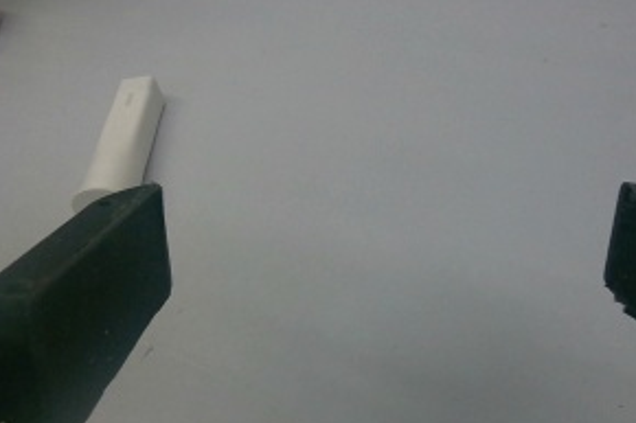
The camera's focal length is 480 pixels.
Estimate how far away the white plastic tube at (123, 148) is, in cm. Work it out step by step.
Actual size ~ 2.4 cm
Endpoints: (100, 139), (147, 158)
Size in pixels = sqrt((147 - 100)**2 + (158 - 139)**2) = 51 px
Depth = focal length * actual size / size in pixels = 480 * 2.4 / 51 = 22.6 cm
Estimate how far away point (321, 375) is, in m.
0.165
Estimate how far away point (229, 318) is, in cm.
18.3
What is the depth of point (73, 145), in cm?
25.9
